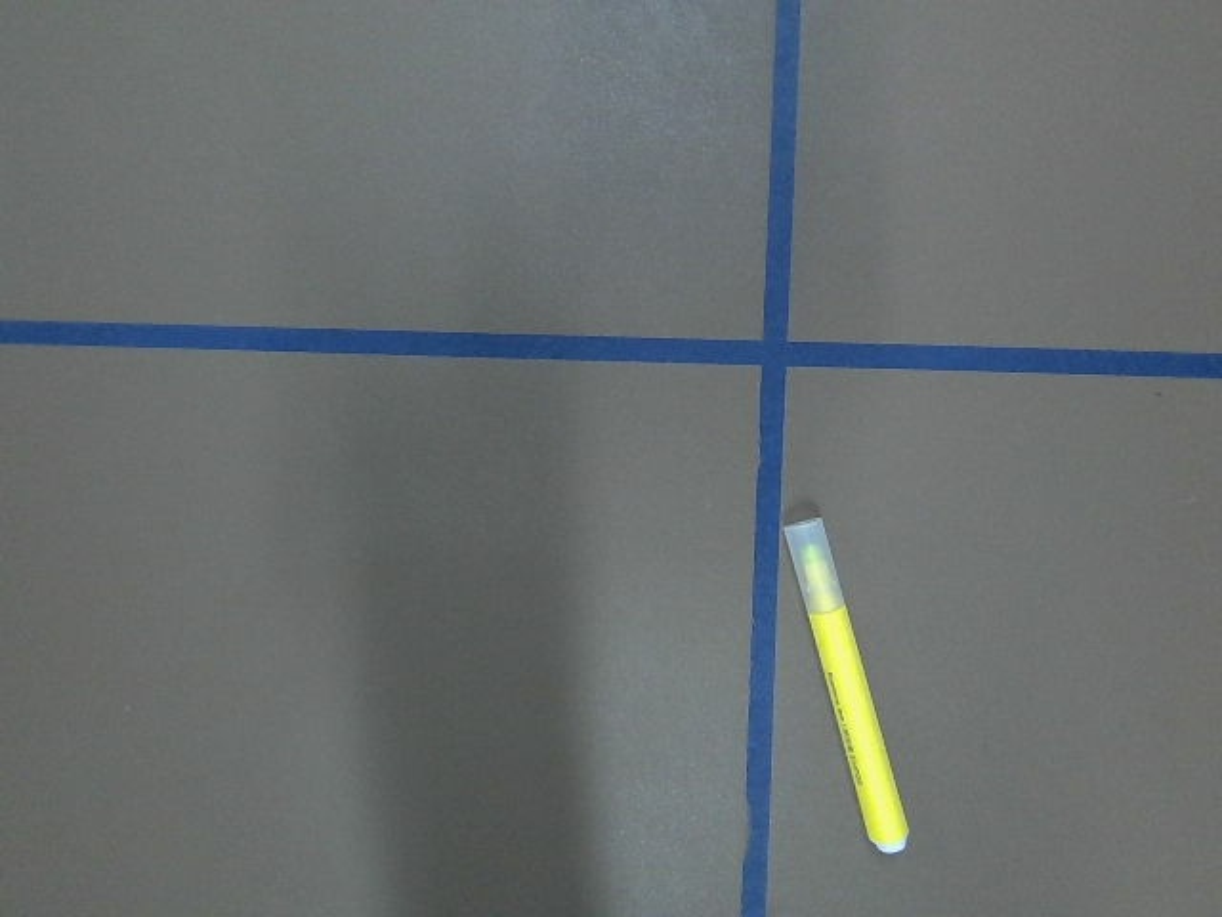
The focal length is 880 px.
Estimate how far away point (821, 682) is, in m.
0.362
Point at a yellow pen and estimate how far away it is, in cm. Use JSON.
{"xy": [875, 788], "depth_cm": 35.3}
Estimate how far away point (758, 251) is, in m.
0.359
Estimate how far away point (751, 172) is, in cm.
35.9
